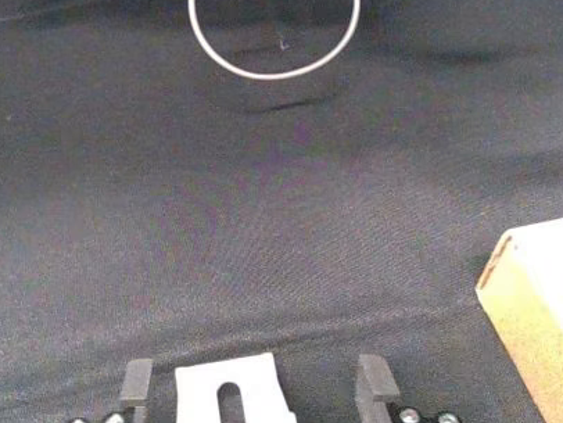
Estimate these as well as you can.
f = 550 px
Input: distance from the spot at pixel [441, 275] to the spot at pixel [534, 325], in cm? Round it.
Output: 5 cm.
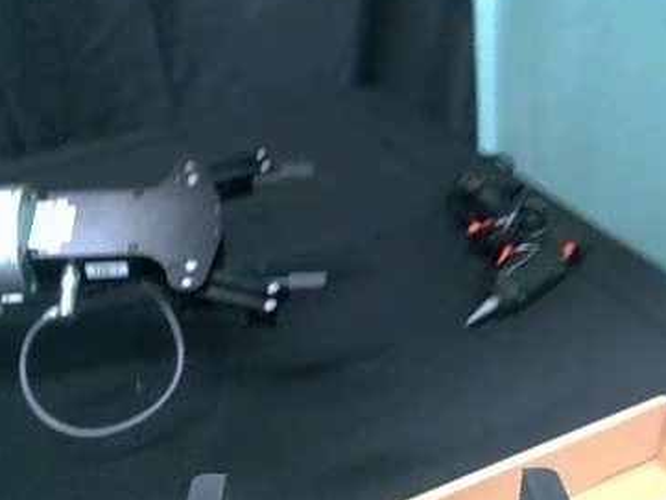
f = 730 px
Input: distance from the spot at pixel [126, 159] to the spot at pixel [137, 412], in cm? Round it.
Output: 35 cm.
